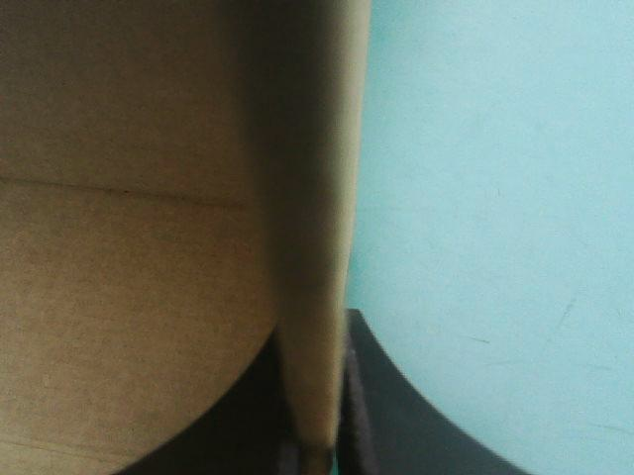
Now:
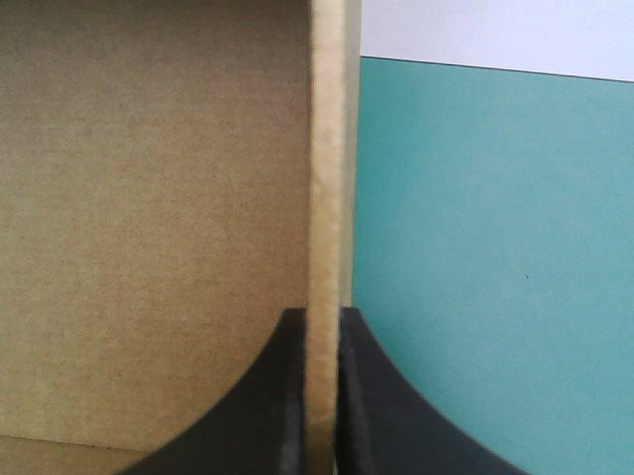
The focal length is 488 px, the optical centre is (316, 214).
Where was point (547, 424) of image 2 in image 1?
out of view
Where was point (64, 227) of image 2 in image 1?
out of view
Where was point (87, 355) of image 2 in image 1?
out of view
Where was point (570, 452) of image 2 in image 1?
out of view
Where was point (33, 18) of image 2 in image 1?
out of view
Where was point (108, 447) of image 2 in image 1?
out of view
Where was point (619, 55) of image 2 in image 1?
out of view
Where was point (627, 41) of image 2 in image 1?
out of view
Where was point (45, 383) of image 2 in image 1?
out of view
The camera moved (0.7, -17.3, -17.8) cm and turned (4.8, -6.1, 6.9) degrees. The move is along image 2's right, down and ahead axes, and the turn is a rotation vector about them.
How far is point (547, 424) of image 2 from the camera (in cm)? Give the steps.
In image 1: out of view, so can't triangulate
Depth ≈ 36.7 cm
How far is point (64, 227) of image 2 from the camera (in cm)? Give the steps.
In image 1: out of view, so can't triangulate
Depth ≈ 18.3 cm
